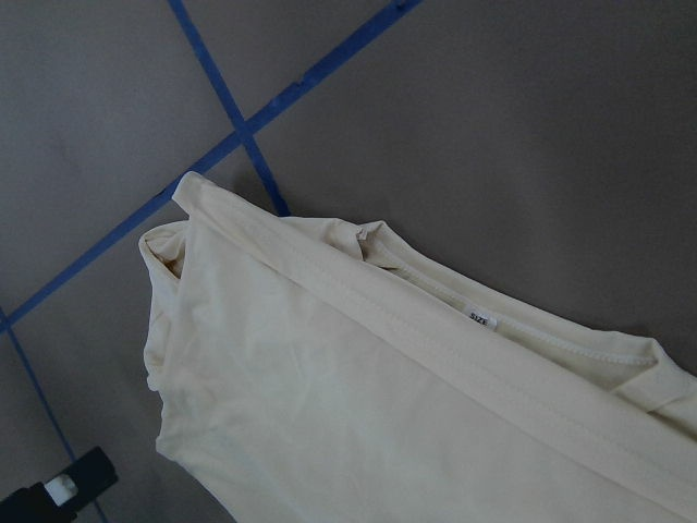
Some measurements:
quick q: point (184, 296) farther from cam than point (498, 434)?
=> Yes.
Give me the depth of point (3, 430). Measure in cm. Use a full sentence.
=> From the lens, point (3, 430) is about 58.7 cm away.
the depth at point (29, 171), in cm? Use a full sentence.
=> The distance between the lens and point (29, 171) is 44.9 cm.
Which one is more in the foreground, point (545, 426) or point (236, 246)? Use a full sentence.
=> Depth-wise, of point (545, 426) and point (236, 246), the nearer is point (545, 426).
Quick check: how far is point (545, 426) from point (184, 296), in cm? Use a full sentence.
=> Point (545, 426) and point (184, 296) are 25.8 cm apart.
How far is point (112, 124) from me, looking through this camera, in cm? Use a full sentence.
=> The distance between the lens and point (112, 124) is 38.4 cm.
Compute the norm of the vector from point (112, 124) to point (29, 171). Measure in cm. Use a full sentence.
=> The straight-line distance between point (112, 124) and point (29, 171) is 12.6 cm.
